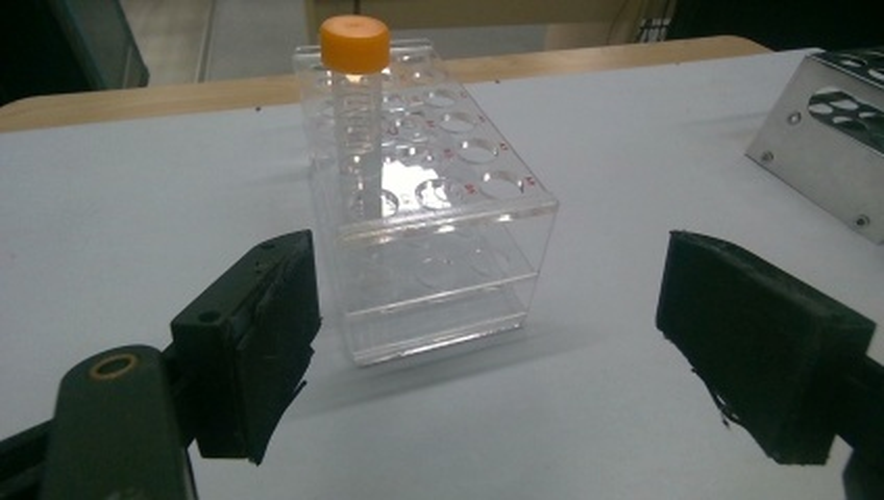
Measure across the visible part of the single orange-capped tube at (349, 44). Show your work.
True span ≈ 2.0 cm
Edges: (322, 44), (388, 44)
Span in pixels = 388 - 322 = 66 px
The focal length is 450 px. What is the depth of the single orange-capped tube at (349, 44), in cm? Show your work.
Distance = focal length * true span / span in pixels = 450 * 2.0 / 66 = 13.6 cm
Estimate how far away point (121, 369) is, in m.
0.060
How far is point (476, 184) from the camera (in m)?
0.168
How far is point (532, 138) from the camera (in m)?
0.331
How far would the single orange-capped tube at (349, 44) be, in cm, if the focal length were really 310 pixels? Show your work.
Distance = focal length * true span / span in pixels = 310 * 2.0 / 66 = 9.4 cm
